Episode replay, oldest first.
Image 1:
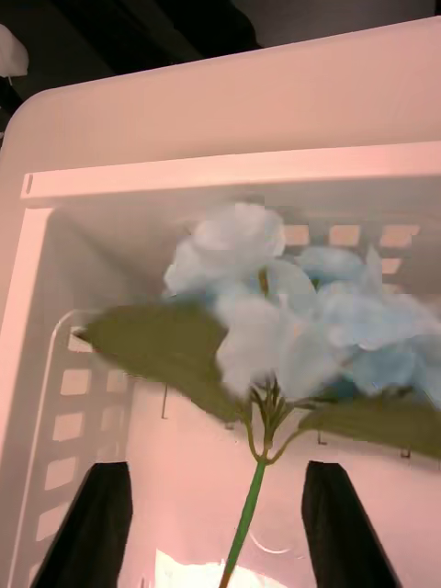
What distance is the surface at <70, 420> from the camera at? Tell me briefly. 8.2 in, roughly.
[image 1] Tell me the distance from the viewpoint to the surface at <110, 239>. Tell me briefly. Roughly 8.5 in.
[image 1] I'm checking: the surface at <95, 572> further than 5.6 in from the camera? no
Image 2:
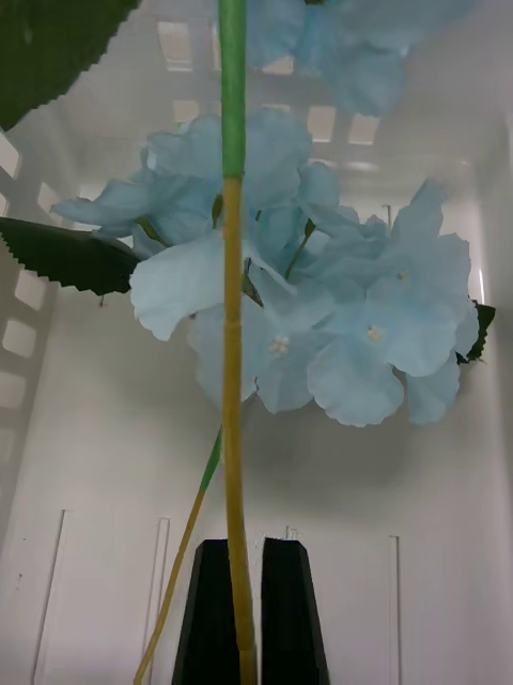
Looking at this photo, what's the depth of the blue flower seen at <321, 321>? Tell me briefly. Somewhere near 5.7 in.
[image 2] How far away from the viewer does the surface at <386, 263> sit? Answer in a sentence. I'd estimate 5.8 in.
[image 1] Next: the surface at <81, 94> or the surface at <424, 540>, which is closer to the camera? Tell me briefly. Going with the surface at <424, 540>.
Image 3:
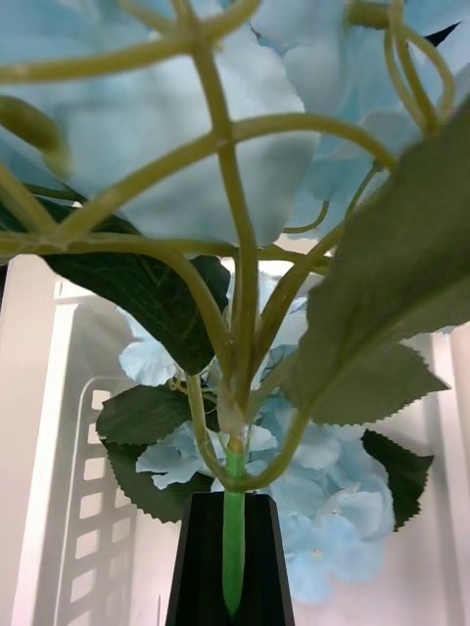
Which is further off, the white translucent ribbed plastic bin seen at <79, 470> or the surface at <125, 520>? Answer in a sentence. The surface at <125, 520> is further away.
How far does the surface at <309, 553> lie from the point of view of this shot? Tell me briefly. About 8.6 in.
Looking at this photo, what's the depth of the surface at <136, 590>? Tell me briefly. 12.2 in, roughly.
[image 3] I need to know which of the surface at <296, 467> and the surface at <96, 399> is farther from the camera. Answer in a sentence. That would be the surface at <96, 399>.
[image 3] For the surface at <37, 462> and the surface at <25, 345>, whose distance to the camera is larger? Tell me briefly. The surface at <25, 345>.
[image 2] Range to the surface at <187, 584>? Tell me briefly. 7.4 in.
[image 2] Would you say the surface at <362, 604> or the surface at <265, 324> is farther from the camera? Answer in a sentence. I'd go with the surface at <362, 604>.
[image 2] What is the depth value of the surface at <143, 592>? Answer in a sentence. The surface at <143, 592> sits about 7.4 in away.
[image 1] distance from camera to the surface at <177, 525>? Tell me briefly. Approximately 9.4 in.
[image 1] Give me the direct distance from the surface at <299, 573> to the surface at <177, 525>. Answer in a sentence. I get 3.2 in.
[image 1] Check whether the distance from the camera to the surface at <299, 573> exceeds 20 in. no
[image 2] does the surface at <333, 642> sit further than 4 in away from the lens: yes
